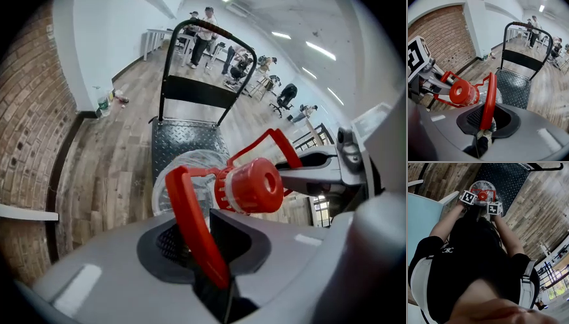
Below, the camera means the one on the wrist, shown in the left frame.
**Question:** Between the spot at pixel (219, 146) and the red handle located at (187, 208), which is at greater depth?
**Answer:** The spot at pixel (219, 146)

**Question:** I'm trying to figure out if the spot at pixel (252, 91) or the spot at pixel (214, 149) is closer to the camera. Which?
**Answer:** The spot at pixel (214, 149)

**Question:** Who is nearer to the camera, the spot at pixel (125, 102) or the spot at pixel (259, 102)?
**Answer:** The spot at pixel (125, 102)

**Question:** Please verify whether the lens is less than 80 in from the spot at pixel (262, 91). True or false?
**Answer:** False

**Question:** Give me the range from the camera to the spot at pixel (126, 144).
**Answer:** 25.9 in

